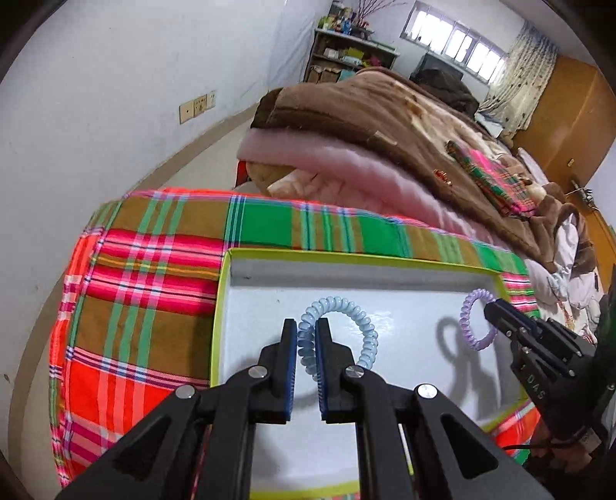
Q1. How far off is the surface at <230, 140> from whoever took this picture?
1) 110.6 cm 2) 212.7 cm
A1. 1

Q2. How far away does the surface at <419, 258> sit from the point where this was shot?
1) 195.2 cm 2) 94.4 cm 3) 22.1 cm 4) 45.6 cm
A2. 3

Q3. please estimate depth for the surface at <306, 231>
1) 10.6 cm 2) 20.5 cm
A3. 2

